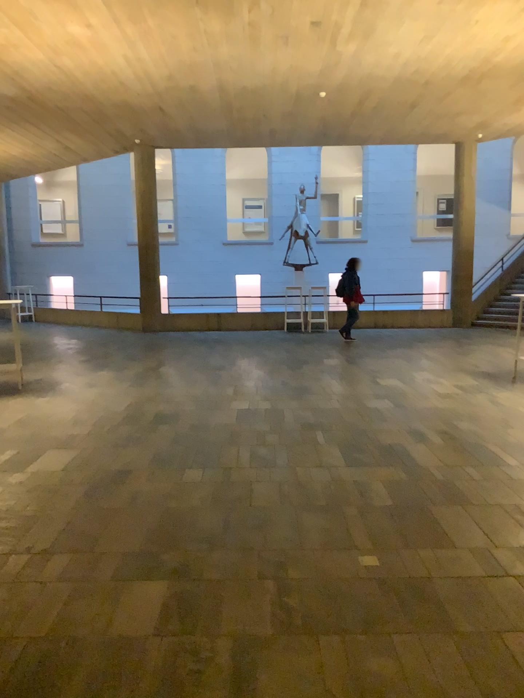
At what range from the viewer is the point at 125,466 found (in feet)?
15.0

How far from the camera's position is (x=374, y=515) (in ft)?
11.9

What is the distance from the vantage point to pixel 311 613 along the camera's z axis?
2594 millimetres

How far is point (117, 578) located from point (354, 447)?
259 centimetres

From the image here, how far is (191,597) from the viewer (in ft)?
8.94

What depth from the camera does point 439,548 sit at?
3.19 meters

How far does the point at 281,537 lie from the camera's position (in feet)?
10.9

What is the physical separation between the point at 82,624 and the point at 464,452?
3.38 m

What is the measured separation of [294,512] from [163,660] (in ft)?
4.94

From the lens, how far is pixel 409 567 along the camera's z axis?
299cm

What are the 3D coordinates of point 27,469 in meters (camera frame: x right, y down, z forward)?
(-1.83, 1.00, 4.54)

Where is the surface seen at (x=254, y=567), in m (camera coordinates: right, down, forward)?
(-0.04, 1.17, 3.00)

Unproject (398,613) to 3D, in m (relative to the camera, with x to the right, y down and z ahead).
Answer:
(0.62, 1.22, 2.59)

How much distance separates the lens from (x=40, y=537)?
11.1 ft

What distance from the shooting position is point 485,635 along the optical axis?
2434 millimetres
